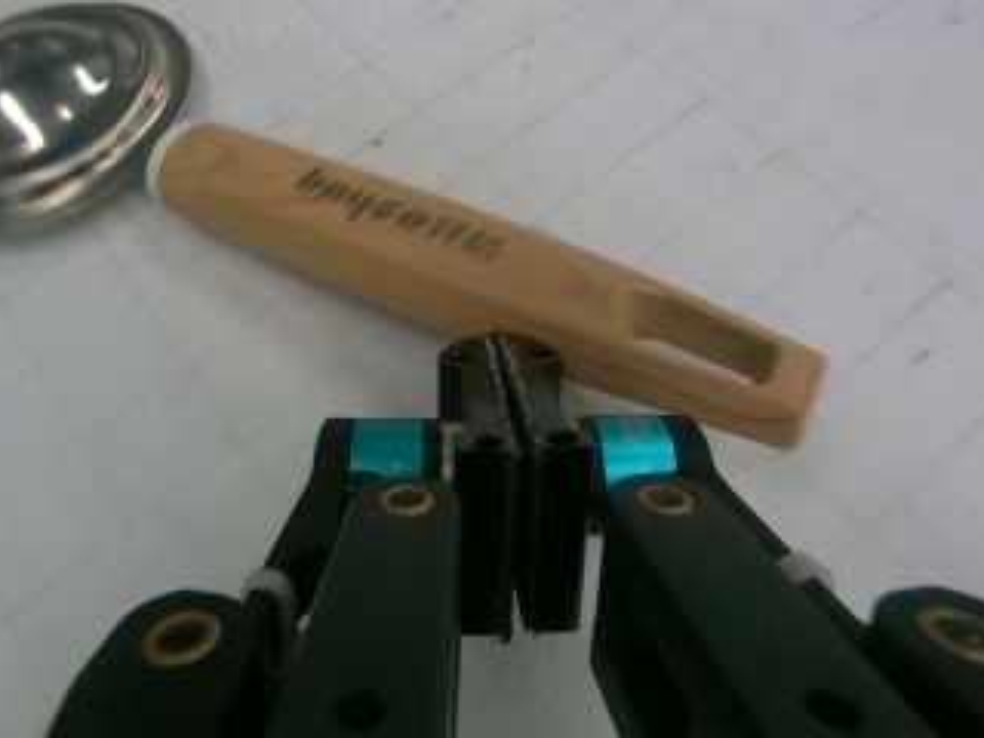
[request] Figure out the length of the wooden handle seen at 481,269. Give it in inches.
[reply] 4.8 inches.
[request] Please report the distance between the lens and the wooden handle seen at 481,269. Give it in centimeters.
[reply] 11.0 centimeters.
